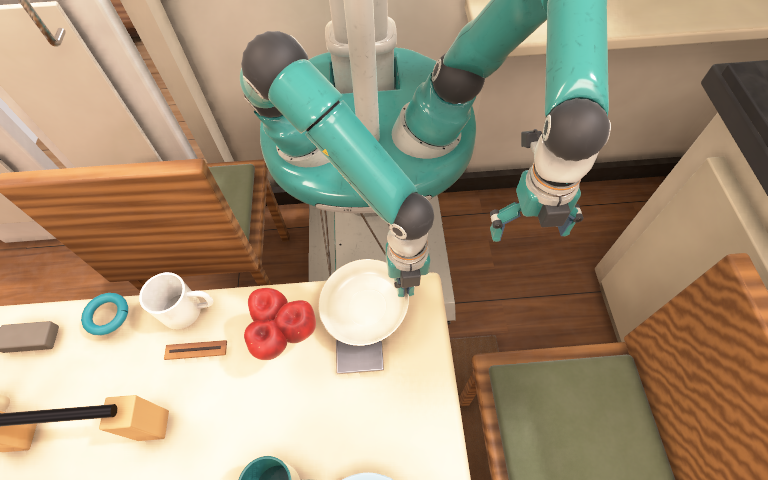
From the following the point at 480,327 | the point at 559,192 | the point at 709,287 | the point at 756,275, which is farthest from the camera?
the point at 480,327

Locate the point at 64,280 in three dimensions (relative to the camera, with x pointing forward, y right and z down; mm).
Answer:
(1871, -1262, 160)

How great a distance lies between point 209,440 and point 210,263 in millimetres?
546

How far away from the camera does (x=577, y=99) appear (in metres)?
0.542

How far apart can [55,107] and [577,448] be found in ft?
5.327

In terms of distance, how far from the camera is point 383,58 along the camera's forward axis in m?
1.150

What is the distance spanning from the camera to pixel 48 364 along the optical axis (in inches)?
36.38

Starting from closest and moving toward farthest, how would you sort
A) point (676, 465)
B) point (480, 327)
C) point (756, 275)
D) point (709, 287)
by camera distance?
point (756, 275)
point (709, 287)
point (676, 465)
point (480, 327)

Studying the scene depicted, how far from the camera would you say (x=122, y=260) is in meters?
1.230

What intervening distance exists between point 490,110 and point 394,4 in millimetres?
555

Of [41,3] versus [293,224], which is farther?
[293,224]

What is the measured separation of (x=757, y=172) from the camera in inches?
38.31

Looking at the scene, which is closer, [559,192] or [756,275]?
[559,192]

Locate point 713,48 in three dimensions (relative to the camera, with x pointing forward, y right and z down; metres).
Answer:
(1.543, 1.073, -0.623)

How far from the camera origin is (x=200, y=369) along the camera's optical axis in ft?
2.990

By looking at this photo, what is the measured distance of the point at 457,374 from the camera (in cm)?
162.7

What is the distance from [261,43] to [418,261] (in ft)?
1.301

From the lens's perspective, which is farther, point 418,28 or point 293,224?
point 293,224

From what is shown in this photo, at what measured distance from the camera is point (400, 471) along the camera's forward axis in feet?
2.669

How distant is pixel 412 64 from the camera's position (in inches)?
49.74

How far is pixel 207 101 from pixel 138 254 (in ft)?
2.031

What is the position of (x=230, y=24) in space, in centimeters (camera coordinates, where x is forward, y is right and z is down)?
(134.3, -43.5, -61.1)

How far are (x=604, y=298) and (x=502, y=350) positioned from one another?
445 millimetres
